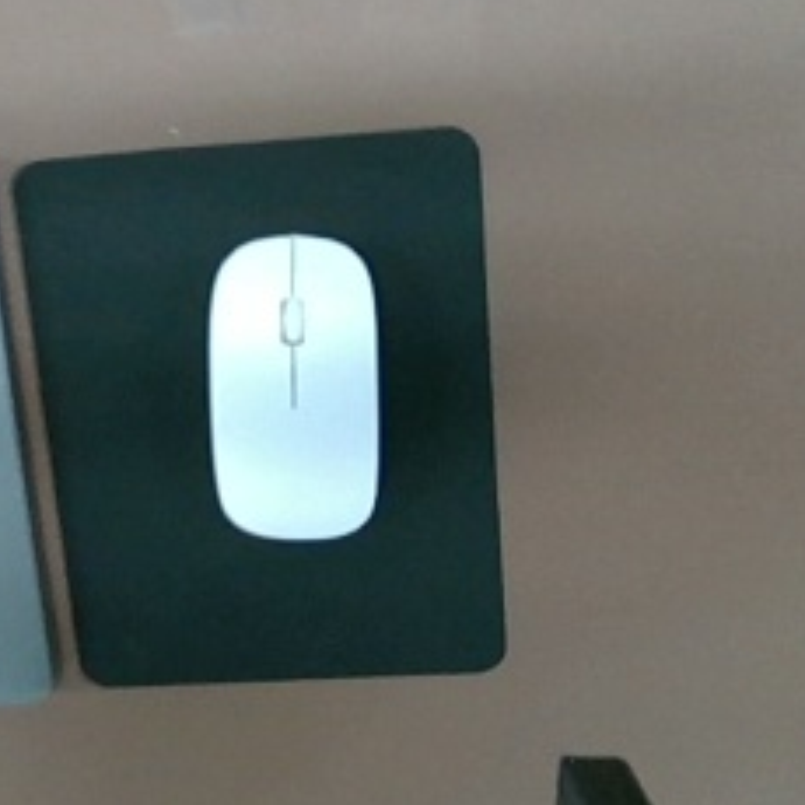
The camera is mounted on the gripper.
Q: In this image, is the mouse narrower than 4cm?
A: No
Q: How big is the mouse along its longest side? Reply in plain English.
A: From one end to the other, the mouse is roughly 11.2cm.
